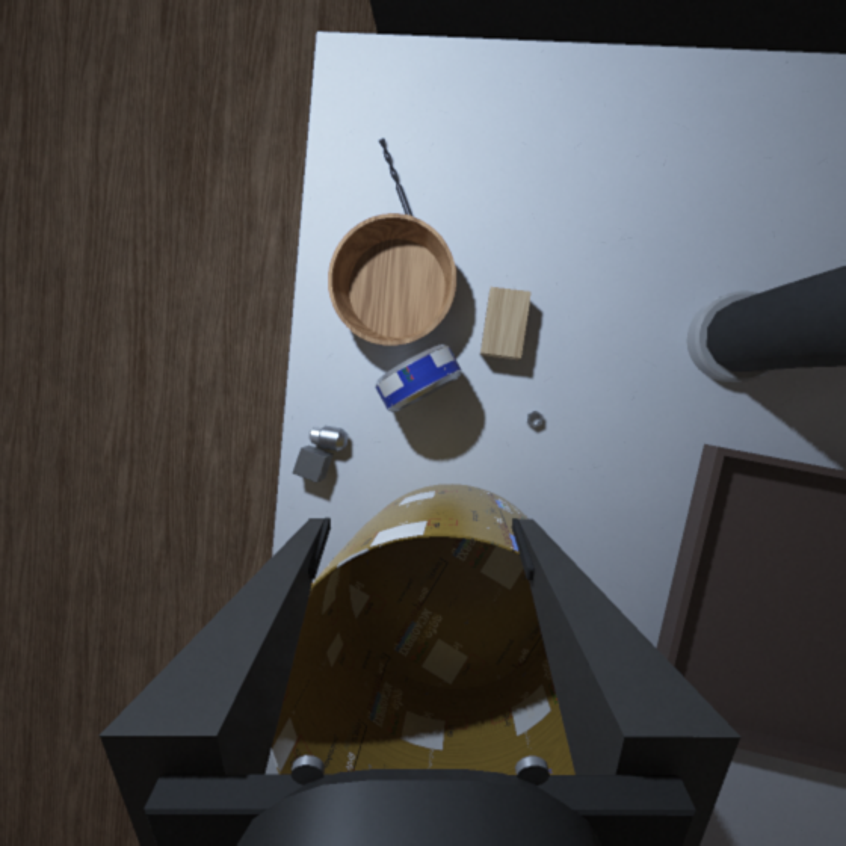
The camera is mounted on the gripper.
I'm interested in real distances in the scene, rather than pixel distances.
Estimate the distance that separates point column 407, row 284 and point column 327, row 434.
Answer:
18.2 centimetres
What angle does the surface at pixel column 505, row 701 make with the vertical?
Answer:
3°
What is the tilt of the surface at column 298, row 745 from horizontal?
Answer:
90°
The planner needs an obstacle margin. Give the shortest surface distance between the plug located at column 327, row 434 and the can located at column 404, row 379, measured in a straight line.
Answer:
6.0 centimetres
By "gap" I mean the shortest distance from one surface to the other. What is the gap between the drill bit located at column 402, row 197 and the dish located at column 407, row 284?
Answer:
1.4 centimetres
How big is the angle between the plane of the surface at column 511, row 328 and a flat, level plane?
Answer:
0°
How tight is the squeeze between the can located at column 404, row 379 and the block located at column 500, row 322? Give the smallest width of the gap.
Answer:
2.7 centimetres
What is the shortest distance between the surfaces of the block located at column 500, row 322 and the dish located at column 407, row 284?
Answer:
3.6 centimetres
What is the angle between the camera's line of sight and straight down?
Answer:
6°
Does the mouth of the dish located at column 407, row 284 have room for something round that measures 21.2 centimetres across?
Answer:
no
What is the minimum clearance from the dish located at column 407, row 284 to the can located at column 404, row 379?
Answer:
1.7 centimetres
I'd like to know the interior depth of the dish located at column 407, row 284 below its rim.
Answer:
3.7 centimetres
